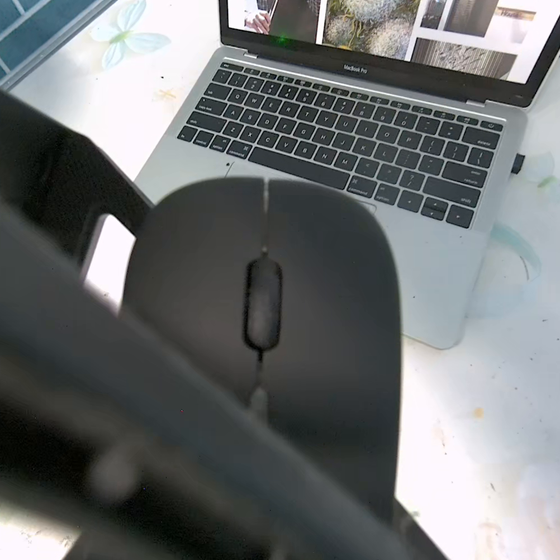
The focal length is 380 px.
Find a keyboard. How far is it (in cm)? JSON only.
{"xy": [407, 155], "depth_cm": 33.1}
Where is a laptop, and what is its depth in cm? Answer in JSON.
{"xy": [369, 82], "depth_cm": 37.1}
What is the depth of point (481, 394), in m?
0.256
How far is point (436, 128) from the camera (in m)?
0.336
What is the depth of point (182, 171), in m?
0.372
